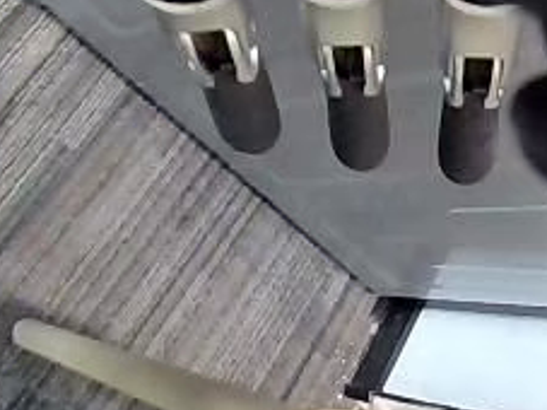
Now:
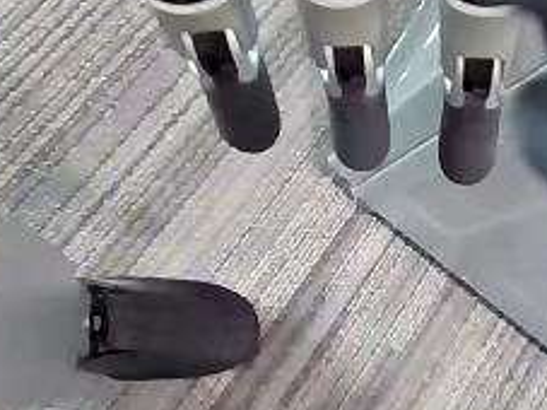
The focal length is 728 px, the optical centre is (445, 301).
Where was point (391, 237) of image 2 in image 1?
[63, 34]
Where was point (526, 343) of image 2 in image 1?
[208, 158]
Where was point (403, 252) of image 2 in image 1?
[77, 51]
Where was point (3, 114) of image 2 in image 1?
out of view
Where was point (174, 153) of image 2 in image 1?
out of view
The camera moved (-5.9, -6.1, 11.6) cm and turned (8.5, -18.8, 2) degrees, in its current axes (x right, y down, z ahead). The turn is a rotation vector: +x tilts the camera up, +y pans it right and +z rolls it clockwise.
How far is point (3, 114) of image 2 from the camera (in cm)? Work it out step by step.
Match in image 1: out of view, so can't triangulate
Depth by eye ≈ 46.8 cm
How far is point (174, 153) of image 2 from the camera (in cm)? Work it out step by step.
Match in image 1: out of view, so can't triangulate
Depth by eye ≈ 51.1 cm
